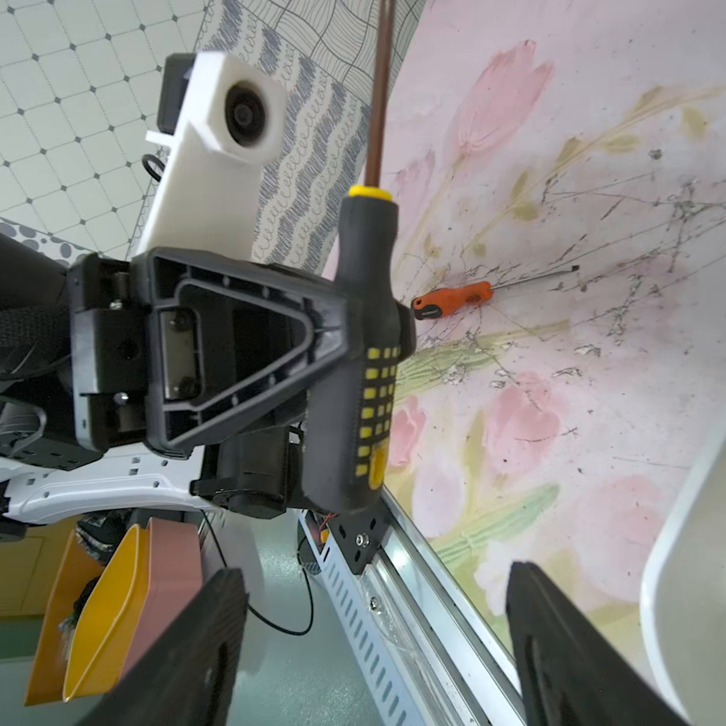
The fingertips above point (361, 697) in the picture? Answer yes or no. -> Yes.
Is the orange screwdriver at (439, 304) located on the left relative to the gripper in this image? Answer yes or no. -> No.
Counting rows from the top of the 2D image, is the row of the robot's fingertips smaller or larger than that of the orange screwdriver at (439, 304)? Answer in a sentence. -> The row number is larger for the robot's fingertips.
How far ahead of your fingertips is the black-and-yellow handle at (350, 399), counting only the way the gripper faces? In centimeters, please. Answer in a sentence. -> Only counting the approach direction, the black-and-yellow handle at (350, 399) is forward of the fingertip plane by 3.7 centimeters.
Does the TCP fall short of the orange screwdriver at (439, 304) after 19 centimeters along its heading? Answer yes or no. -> Yes.
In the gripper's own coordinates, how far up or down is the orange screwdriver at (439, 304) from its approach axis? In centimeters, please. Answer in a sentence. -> The TCP, moving up or down in the gripper's frame to center on the orange screwdriver at (439, 304), needs to go 4.1 centimeters down.
